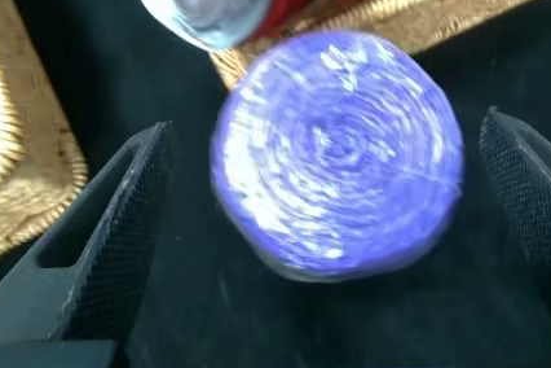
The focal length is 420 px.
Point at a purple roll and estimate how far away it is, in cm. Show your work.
Pixel: (339, 145)
Endpoints: (211, 156), (462, 156)
Span in the image = 462 - 211 = 251 px
Actual span ≈ 6.2 cm
Depth = focal length * actual span / span in the image = 420 * 6.2 / 251 = 10.4 cm
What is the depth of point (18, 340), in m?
0.062
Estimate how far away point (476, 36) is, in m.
0.248
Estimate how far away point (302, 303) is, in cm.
19.3
